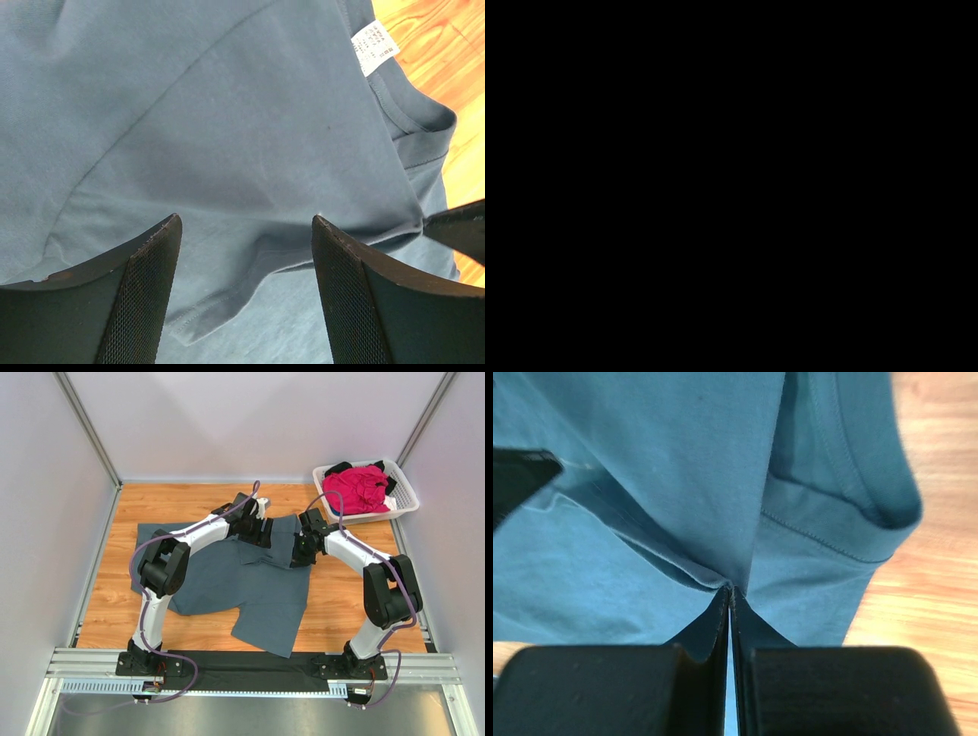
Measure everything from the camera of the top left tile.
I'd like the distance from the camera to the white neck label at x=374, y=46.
~7.8in
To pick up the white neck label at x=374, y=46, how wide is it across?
~1.0in
